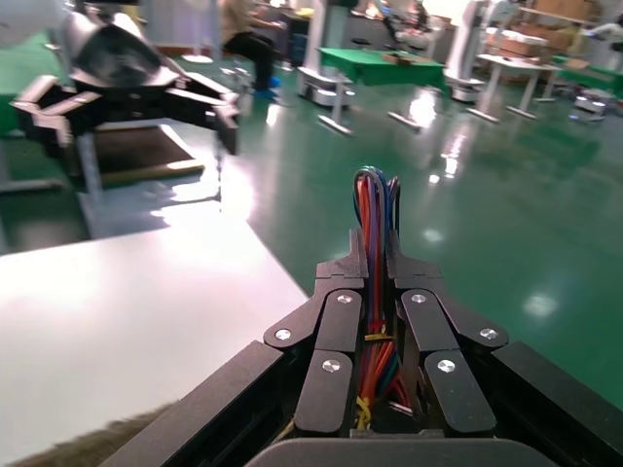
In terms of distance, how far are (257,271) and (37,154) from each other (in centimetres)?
247.0

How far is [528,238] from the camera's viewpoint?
2.746 meters

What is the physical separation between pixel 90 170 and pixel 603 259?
2.908 m

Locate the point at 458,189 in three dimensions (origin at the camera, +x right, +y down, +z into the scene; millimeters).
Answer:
(1161, -350, 3282)

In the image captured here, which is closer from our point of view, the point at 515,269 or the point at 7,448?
the point at 7,448

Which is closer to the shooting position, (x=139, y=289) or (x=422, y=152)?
(x=139, y=289)

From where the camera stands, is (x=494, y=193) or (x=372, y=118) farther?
(x=372, y=118)

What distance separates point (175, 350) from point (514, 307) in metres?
1.887

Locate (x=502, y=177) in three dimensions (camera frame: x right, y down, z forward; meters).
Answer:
(1.657, -0.485, 3.555)

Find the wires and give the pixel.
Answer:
(375, 219)

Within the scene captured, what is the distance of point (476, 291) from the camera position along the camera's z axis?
223.8 cm

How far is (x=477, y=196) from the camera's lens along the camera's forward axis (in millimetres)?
3224

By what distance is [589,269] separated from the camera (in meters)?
2.510

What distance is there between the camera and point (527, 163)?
3.874 m

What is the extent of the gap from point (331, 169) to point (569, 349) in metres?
2.044

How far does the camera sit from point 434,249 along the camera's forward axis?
2.545m

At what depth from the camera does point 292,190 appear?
2.974m

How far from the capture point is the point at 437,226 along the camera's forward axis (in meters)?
2.792
